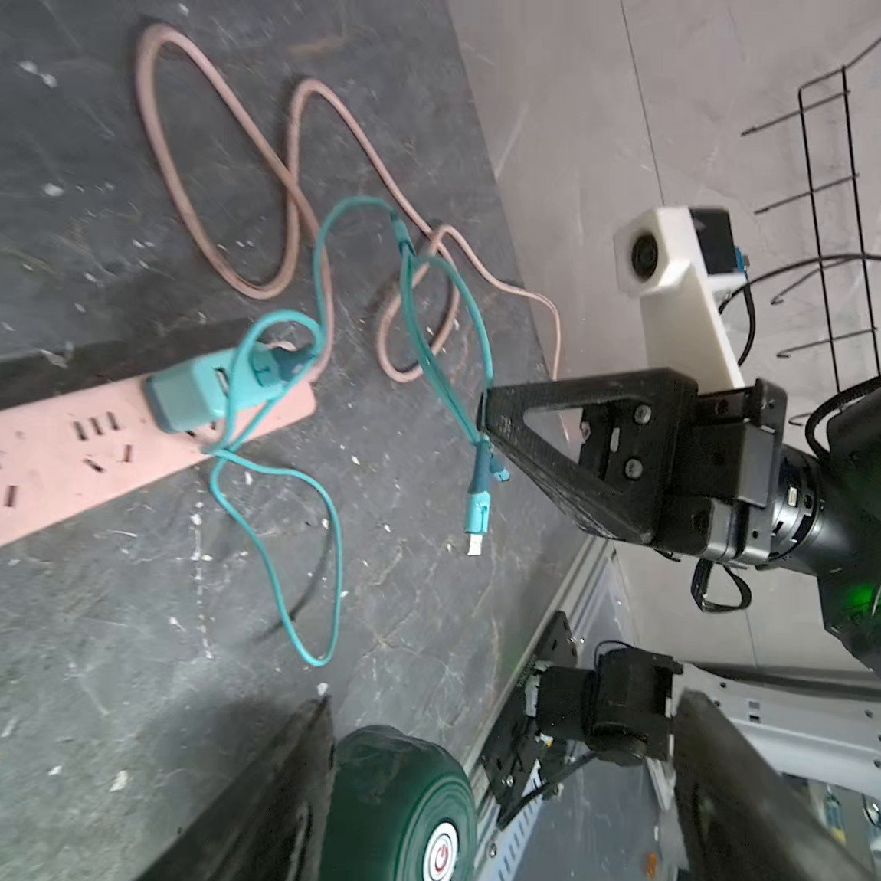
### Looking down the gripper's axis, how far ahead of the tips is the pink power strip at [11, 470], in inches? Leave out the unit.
4.1

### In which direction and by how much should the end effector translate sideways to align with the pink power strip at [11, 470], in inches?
left 7.3

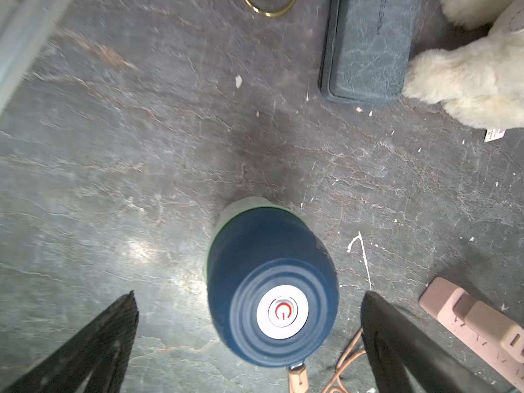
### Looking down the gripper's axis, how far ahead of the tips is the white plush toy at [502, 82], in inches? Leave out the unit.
5.6

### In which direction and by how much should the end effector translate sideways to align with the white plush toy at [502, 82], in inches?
right 8.4

